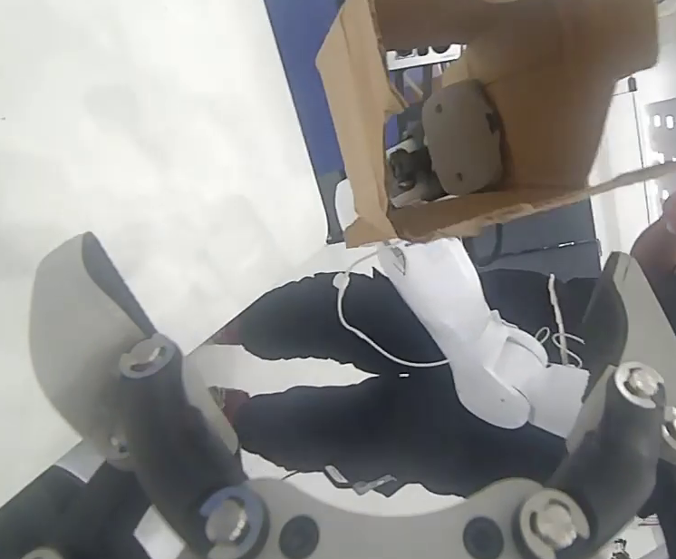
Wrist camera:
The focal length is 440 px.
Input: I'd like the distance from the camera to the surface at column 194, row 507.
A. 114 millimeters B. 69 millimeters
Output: B.
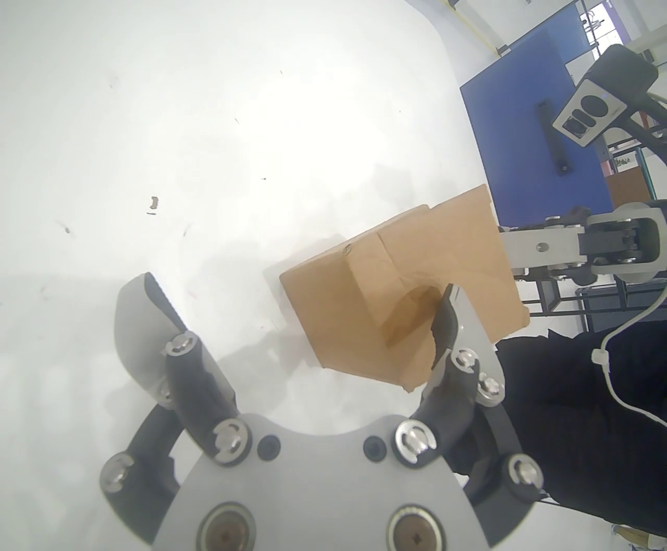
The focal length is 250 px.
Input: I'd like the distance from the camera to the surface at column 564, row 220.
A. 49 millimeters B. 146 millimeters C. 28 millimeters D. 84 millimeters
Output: B.
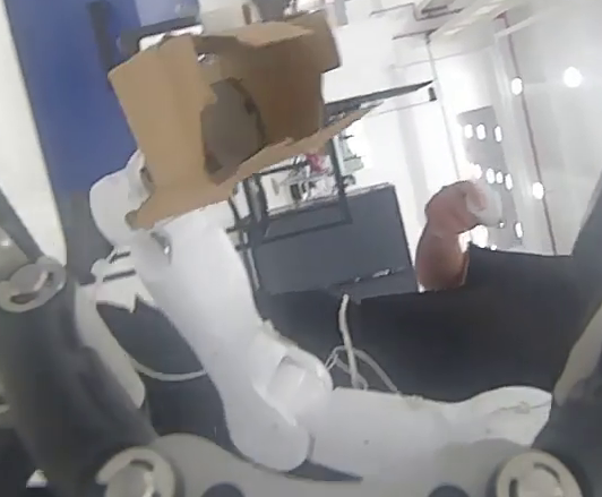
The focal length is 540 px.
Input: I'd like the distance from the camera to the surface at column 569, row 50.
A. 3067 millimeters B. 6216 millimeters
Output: B.
